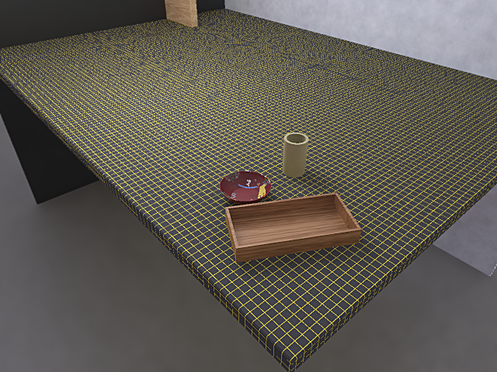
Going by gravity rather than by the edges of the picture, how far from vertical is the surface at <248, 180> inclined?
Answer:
44 degrees
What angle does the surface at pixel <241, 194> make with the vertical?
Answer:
90 degrees
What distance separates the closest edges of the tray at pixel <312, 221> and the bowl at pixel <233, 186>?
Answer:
0.9cm
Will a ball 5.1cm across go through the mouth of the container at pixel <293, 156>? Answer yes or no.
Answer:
No
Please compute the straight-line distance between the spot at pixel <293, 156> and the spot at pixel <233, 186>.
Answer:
12.3cm
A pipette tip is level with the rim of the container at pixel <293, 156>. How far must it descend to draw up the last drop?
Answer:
6.9cm
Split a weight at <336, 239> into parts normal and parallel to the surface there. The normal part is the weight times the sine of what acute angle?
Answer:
0 degrees
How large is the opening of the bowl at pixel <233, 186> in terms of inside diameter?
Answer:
8.8cm
